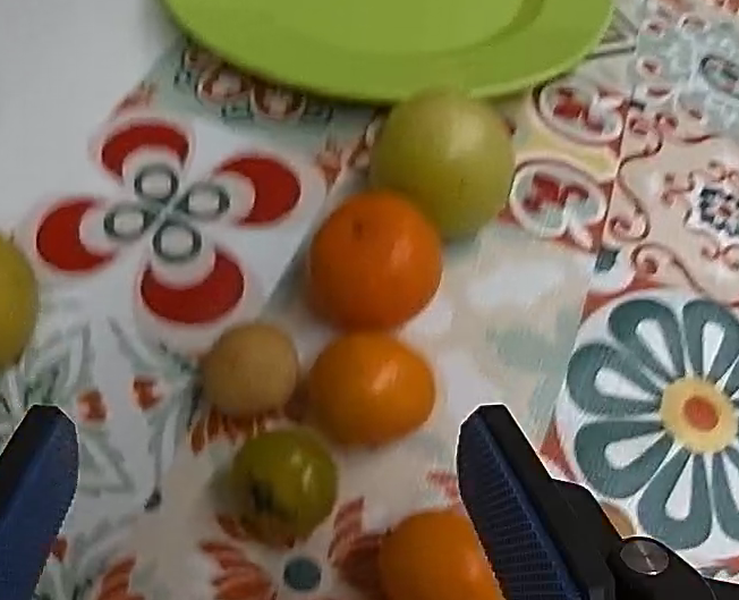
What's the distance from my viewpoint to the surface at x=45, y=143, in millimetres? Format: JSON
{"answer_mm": 259}
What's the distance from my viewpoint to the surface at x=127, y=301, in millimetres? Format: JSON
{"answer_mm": 225}
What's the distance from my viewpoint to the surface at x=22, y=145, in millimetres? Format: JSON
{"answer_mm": 258}
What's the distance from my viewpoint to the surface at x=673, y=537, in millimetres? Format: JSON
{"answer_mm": 194}
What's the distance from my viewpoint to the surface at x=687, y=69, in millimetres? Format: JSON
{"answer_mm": 302}
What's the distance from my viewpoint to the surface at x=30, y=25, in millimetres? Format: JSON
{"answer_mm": 299}
